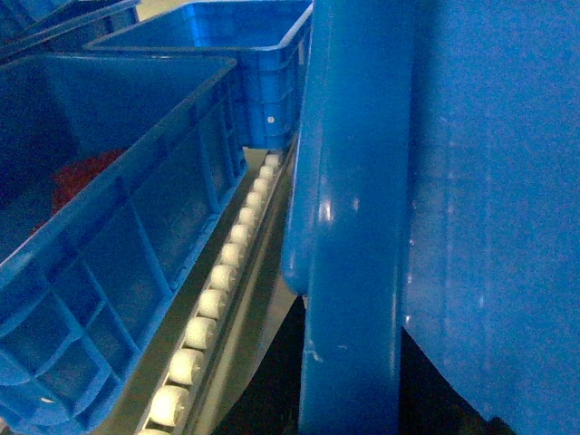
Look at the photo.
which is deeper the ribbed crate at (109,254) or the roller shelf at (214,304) the roller shelf
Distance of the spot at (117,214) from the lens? 27.9 cm
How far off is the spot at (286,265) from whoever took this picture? 7.2 cm
